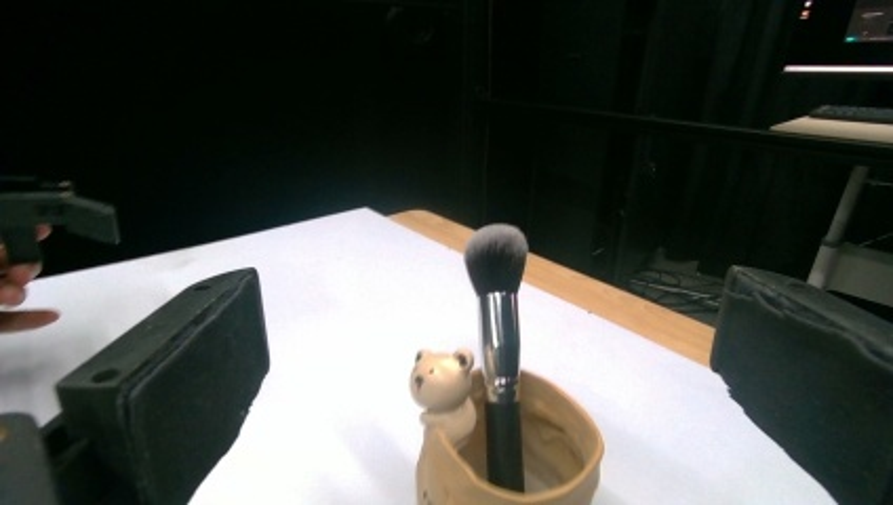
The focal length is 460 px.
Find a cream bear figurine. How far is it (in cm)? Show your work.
Position in the image: (441, 371)
Opposite edges: (443, 354), (443, 430)
Size in the image = 430 - 354 = 76 px
True size ≈ 3.2 cm
Depth = focal length * true size / size in the image = 460 * 3.2 / 76 = 19.4 cm
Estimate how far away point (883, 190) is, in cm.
132.3
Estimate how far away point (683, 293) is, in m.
1.817
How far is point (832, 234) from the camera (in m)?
1.252
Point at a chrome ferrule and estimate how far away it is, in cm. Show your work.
Position in the image: (500, 337)
Opposite edges: (497, 293), (503, 402)
Size in the image = sqrt((503 - 497)^2 + (402 - 293)^2) = 109 px
True size ≈ 5.0 cm
Depth = focal length * true size / size in the image = 460 * 5.0 / 109 = 21.1 cm
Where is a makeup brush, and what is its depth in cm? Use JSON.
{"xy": [498, 245], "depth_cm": 22.3}
